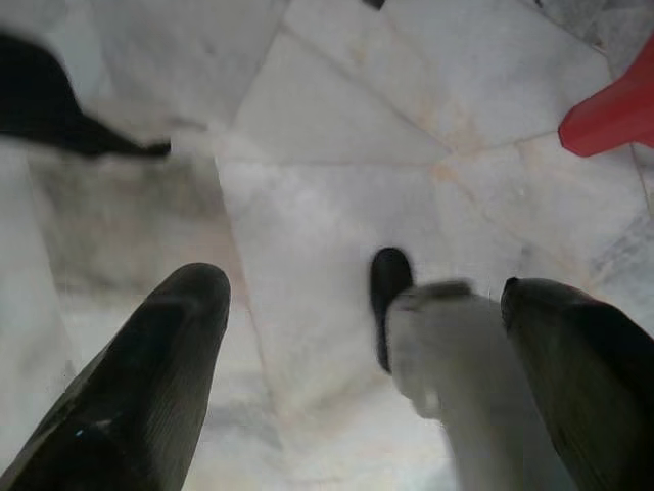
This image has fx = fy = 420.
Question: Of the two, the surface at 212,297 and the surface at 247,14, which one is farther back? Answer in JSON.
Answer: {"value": "surface at 247,14"}

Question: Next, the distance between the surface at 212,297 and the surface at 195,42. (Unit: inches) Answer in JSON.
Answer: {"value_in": 27.0}

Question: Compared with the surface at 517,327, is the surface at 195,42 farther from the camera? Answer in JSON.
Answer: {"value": true}

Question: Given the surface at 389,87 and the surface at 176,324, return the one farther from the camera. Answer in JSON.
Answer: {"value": "surface at 389,87"}

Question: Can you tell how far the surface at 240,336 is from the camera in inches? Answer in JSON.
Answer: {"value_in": 25.4}

